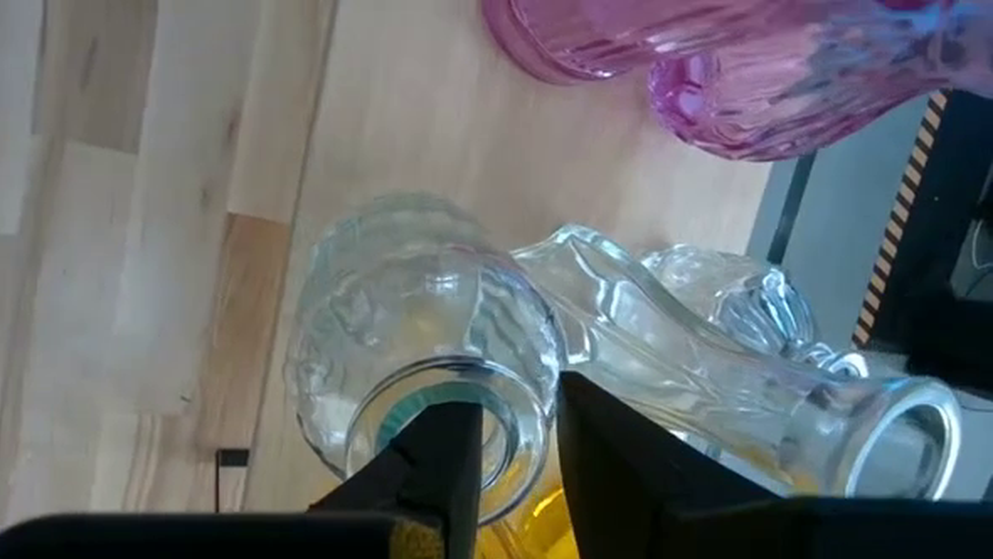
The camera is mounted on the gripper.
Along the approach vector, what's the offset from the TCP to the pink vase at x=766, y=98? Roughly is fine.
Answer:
Roughly 8 centimeters.
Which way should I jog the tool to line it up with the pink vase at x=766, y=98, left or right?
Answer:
Should be right.
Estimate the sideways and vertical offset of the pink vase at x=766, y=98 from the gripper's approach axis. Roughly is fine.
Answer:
Go 8 centimeters right and 6 centimeters up.
